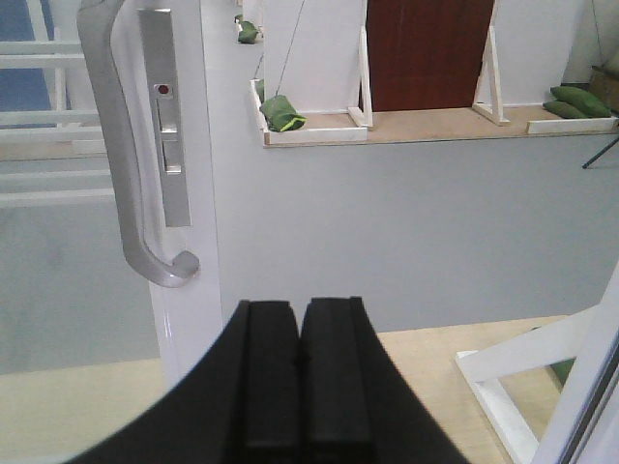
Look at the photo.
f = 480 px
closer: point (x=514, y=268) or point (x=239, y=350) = Point (x=239, y=350)
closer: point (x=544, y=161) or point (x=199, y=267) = Point (x=199, y=267)
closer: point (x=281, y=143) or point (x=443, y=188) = Point (x=443, y=188)
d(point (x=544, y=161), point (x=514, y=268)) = 1.08 m
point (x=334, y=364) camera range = 0.09 m
